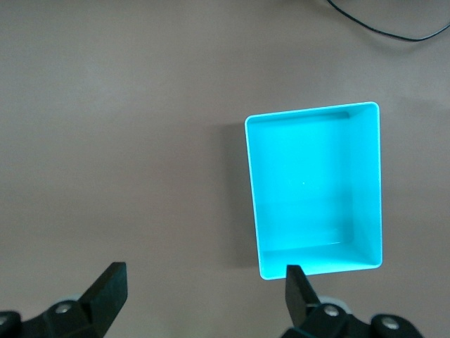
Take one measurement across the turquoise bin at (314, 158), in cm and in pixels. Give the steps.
Physical size ≈ 25.6 cm
Opposite edges: (252, 197), (381, 184)
Size in pixels = √((381 - 252)² + (197 - 184)²) = 130 px
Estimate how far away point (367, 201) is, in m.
0.56
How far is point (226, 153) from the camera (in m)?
0.60
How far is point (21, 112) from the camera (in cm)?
58.5
